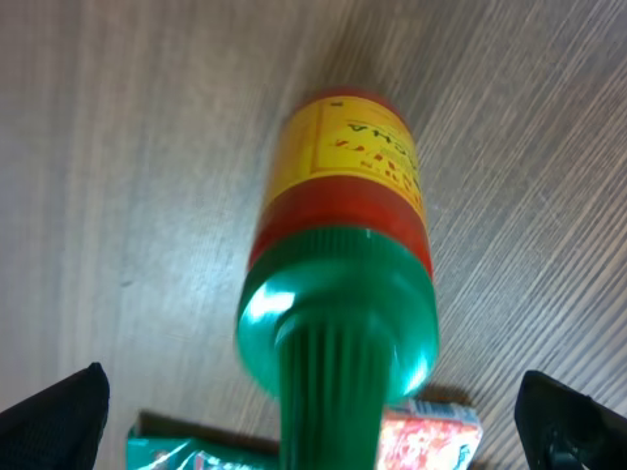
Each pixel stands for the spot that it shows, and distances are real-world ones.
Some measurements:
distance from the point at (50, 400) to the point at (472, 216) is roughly 0.21 m
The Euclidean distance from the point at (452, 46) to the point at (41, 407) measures 0.20 m.
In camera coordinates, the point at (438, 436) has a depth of 0.28 m.
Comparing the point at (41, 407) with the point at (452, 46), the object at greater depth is the point at (452, 46).
